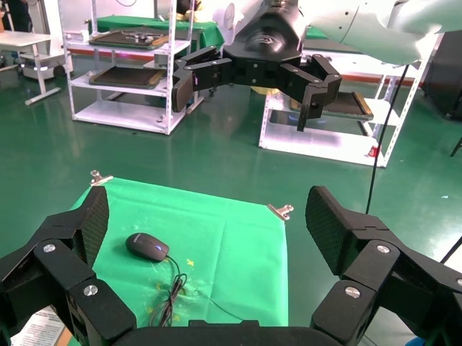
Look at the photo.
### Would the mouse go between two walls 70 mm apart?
yes

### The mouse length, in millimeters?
Somewhere around 95 mm.

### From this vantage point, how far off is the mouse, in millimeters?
Its depth is about 681 mm.

